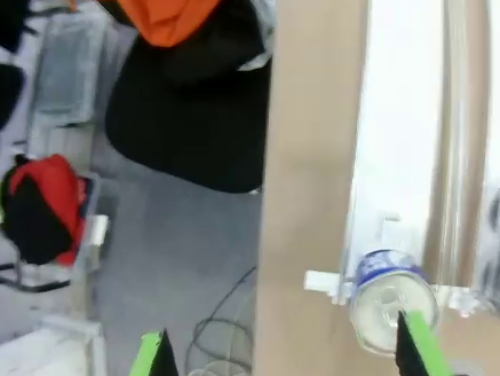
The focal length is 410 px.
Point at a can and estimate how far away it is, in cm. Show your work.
Pixel: (391, 284)
Endpoints: (351, 320), (424, 280)
Size in the image = √((424 - 351)² + (320 - 280)²) = 83 px
Physical size ≈ 4.8 cm
Distance from the camera = focal length × physical size / size in the image = 410 × 4.8 / 83 = 23.7 cm
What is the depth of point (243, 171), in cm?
91.4
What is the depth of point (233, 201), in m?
1.35
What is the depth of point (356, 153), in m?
0.36
